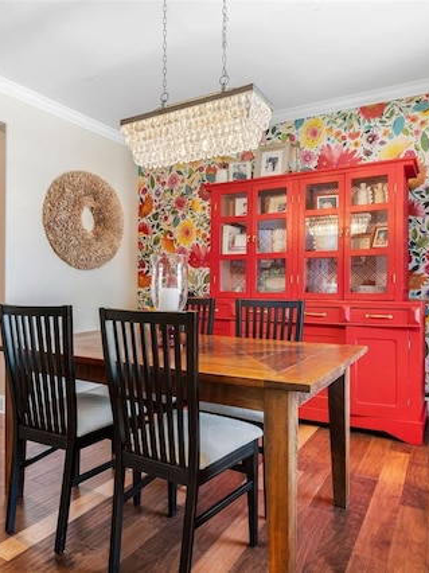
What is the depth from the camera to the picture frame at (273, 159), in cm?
373.6
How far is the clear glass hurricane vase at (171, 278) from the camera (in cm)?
196.9
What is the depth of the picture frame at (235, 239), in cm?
362.7
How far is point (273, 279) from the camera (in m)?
3.46
